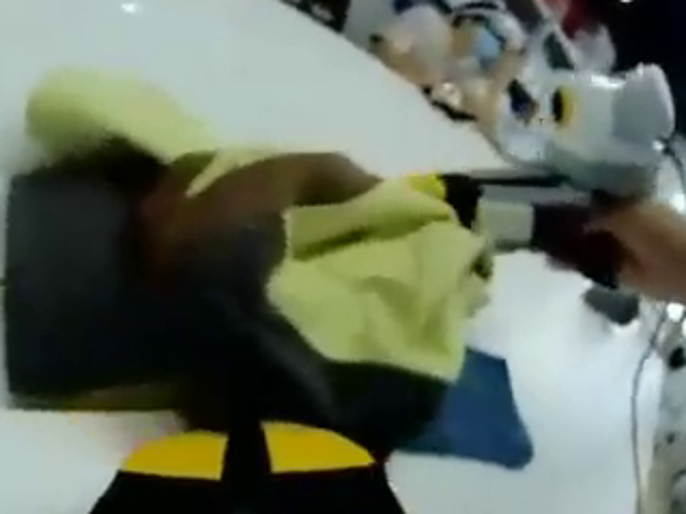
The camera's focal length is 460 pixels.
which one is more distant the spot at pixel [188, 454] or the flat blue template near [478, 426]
The flat blue template near [478, 426] is further.

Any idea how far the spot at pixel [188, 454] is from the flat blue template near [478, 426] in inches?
Straight line: 7.0 inches.

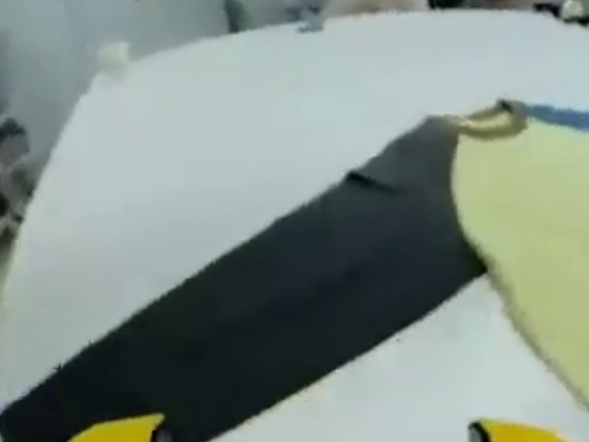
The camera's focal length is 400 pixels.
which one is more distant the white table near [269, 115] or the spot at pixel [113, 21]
The spot at pixel [113, 21] is further.

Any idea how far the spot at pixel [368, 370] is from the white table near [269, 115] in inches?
Straight line: 14.0 inches.

